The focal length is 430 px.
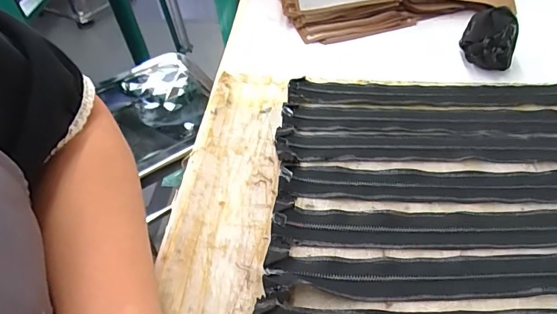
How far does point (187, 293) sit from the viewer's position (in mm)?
289

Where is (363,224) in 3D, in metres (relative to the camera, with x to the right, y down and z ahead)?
(0.064, 0.051, 0.317)

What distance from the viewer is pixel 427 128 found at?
37.9 centimetres

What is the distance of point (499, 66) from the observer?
417mm

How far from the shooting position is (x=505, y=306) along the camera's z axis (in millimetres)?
266

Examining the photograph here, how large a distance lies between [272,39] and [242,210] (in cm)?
47.6

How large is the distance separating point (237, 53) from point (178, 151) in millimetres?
227

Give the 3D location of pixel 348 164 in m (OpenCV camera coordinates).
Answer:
(0.059, 0.007, 0.358)

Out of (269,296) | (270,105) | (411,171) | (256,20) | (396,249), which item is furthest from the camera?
(256,20)

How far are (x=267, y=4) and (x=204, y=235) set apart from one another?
454mm

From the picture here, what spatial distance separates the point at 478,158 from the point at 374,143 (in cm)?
8.9

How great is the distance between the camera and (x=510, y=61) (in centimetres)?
41.5

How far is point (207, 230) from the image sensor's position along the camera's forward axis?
321 mm

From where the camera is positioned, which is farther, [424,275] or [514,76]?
[514,76]

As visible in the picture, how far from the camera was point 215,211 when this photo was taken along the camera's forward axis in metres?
0.334

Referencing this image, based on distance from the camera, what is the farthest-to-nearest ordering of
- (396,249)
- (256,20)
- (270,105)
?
1. (256,20)
2. (270,105)
3. (396,249)

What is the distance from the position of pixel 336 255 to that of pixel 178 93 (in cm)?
65.6

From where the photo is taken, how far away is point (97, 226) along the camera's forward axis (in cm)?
26.5

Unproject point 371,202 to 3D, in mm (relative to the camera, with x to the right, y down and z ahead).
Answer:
(73, 36, 331)

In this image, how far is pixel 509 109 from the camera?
0.391m

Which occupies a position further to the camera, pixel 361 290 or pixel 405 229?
pixel 405 229

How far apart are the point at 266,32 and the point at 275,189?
0.455m
